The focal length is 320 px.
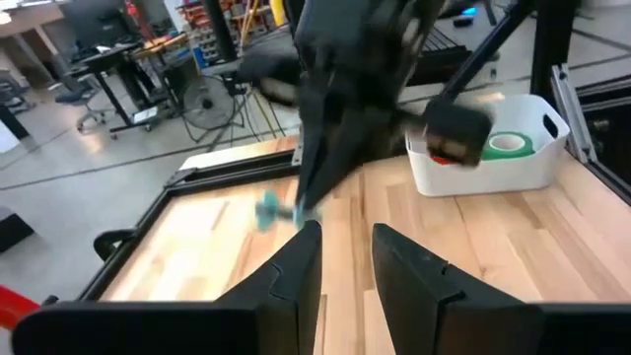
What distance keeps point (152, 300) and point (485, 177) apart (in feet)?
1.628

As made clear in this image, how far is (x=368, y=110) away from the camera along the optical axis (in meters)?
0.212

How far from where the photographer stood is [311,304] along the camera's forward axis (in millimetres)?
78

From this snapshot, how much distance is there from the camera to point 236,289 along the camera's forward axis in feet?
0.208

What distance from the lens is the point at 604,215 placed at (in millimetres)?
371

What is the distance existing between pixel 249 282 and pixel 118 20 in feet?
15.475

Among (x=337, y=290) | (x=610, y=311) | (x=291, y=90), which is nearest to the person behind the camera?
(x=610, y=311)

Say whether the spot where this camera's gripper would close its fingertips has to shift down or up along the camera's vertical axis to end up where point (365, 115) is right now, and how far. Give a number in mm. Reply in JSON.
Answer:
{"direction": "up", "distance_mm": 61}

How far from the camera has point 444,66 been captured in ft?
2.446

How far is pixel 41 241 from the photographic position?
7.895 feet

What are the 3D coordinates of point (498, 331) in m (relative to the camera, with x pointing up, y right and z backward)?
(-0.021, 0.025, -0.043)

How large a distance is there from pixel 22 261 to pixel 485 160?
9.873 feet

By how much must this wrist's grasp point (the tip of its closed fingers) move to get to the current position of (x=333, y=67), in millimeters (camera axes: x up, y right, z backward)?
(95, 0, -106)

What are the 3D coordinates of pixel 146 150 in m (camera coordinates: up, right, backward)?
(0.326, -1.857, -3.429)

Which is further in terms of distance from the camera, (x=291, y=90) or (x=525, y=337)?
(x=291, y=90)

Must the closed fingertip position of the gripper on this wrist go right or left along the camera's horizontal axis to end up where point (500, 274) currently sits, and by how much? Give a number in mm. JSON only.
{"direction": "right", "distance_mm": 188}

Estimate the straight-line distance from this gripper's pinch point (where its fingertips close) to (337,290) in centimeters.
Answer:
29.6

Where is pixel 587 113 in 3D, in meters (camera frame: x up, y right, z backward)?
(0.110, 0.442, -0.519)

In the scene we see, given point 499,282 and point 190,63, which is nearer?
point 499,282

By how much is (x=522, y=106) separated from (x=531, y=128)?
3.9 centimetres

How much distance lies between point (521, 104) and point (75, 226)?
2.997m

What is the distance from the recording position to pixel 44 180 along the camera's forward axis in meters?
3.472

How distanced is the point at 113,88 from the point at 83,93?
39.6 centimetres

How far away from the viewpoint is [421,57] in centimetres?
74.7

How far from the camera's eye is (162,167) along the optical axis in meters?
2.956

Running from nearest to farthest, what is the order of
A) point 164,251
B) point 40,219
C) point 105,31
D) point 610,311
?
point 610,311 → point 164,251 → point 40,219 → point 105,31

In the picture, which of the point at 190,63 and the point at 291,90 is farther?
the point at 190,63
